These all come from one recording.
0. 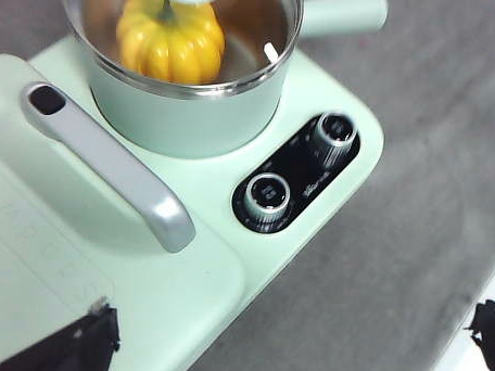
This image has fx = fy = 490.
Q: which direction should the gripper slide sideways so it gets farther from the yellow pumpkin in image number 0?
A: right
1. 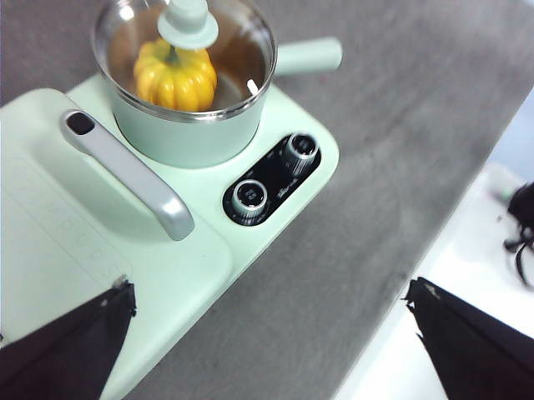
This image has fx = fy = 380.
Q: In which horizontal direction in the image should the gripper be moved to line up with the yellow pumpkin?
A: left
